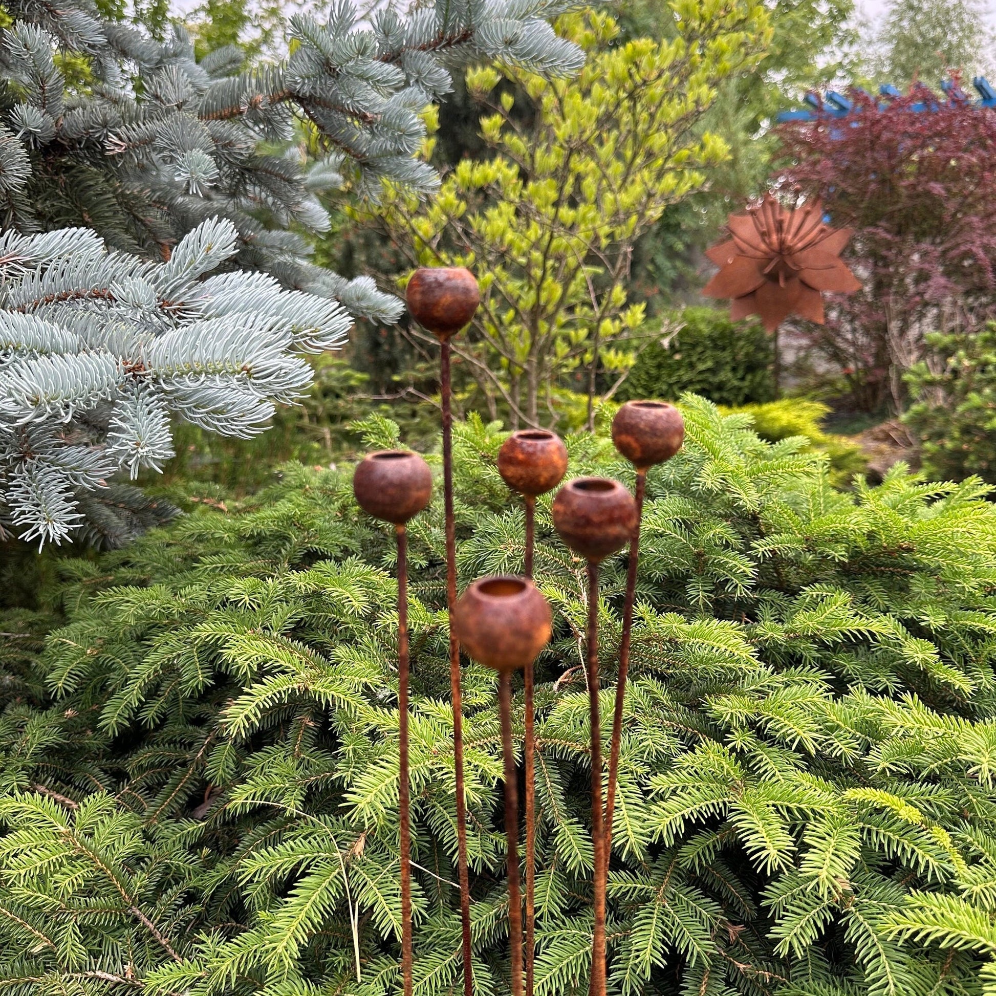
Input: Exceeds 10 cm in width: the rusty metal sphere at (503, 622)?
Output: No.
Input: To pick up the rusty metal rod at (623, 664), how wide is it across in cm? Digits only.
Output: 0.6
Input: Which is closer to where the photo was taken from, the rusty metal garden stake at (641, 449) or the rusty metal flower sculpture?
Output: rusty metal garden stake
